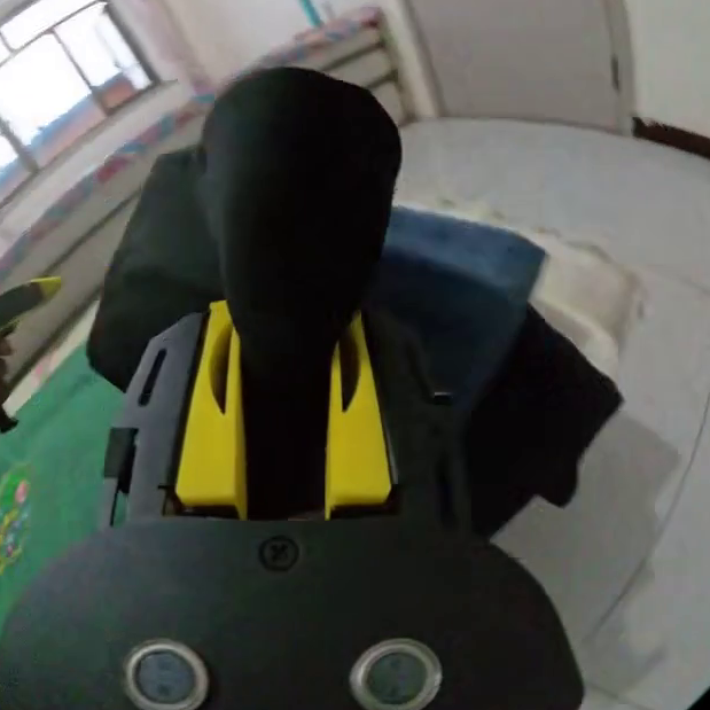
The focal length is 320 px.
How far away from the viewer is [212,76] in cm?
242.5

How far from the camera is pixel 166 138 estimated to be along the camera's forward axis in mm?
1144

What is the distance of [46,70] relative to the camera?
1332 mm

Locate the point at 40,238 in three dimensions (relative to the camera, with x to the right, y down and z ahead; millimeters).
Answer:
(-1473, -516, 964)

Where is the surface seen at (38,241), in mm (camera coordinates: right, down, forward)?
(-1486, -499, 962)

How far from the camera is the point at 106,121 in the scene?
210.7 cm

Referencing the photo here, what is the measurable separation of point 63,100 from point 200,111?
2.672 m

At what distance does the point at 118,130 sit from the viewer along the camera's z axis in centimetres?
216.1

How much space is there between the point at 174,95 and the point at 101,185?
8.037 ft

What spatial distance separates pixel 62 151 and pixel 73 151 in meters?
0.179

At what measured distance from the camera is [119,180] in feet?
3.625

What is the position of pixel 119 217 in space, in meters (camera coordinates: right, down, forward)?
(-1.153, -0.667, 1.205)

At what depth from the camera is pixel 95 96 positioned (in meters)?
1.890

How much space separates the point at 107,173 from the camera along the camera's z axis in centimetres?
104.2

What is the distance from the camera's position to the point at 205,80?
2418 mm
